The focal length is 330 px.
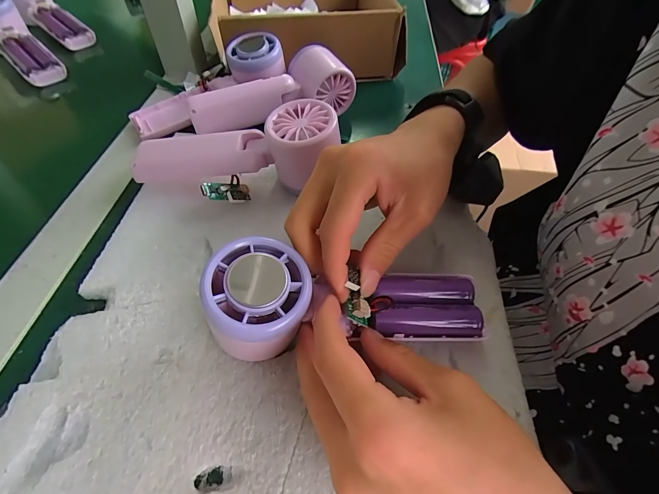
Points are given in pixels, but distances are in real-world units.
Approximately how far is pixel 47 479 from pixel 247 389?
98mm

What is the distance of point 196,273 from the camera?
0.764 ft

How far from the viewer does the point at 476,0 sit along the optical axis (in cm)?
110.3

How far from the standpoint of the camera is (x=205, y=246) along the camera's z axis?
0.25m

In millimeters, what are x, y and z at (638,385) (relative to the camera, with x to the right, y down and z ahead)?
(176, 79, 190)

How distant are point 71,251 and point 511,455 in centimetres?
29.9

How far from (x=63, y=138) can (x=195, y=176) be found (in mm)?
639

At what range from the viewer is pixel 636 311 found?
0.20 metres

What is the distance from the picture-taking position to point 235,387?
19.0 cm

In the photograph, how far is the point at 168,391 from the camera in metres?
0.19

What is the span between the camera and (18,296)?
0.23 m

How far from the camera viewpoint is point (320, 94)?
334mm

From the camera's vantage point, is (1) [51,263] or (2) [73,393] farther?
(1) [51,263]

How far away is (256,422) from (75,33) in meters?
0.55

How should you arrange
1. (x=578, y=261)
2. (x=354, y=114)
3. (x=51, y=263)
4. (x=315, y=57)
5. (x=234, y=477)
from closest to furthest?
(x=234, y=477) < (x=578, y=261) < (x=51, y=263) < (x=315, y=57) < (x=354, y=114)

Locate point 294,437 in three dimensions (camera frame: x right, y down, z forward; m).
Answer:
(-0.019, 0.100, 0.175)

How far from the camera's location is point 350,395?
12.8cm

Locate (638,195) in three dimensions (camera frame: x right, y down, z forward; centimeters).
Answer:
(17.8, -3.0, 19.3)

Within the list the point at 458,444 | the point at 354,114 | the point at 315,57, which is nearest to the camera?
the point at 458,444

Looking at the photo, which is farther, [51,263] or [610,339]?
[51,263]

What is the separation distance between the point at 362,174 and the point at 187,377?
150 millimetres

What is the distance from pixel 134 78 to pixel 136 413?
0.51 m

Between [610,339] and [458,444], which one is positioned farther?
[610,339]
